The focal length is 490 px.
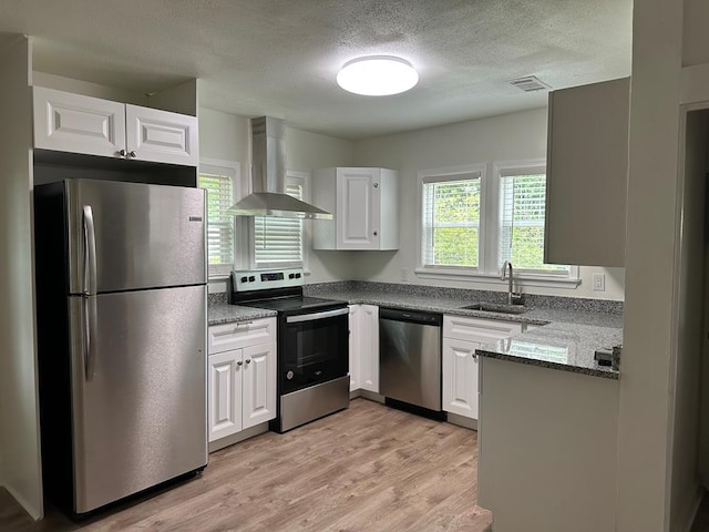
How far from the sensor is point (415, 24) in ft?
7.19

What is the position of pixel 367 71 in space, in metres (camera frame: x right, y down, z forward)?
(0.07, -1.04, 2.60)

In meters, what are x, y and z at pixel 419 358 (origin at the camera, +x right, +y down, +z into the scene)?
(0.51, 0.73, 3.84)

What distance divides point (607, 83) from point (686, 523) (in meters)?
1.96

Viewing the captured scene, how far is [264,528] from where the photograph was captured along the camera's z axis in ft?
7.92

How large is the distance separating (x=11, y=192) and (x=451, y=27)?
236cm

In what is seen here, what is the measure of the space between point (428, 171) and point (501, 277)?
118 centimetres

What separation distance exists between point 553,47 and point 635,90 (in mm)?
848

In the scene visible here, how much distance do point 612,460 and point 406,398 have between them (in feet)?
7.15

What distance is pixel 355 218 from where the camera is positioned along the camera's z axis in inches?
176

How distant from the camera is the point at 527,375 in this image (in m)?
2.09

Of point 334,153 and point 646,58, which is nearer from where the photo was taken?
point 646,58

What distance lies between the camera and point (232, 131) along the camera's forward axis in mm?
3889

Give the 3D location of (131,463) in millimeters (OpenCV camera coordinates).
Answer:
(-1180, 1046, 2580)

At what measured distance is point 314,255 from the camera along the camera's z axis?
4.62 metres

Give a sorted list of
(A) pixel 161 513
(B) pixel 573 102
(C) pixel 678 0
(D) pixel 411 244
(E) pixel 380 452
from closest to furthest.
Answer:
(C) pixel 678 0 → (B) pixel 573 102 → (A) pixel 161 513 → (E) pixel 380 452 → (D) pixel 411 244

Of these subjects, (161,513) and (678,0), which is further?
(161,513)

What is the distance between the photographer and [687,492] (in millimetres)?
2264

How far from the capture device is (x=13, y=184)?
8.25 feet

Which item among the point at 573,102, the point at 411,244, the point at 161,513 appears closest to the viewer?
the point at 573,102

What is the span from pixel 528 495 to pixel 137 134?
8.78 ft

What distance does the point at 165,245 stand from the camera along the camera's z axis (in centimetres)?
265

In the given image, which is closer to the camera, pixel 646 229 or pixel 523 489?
pixel 646 229
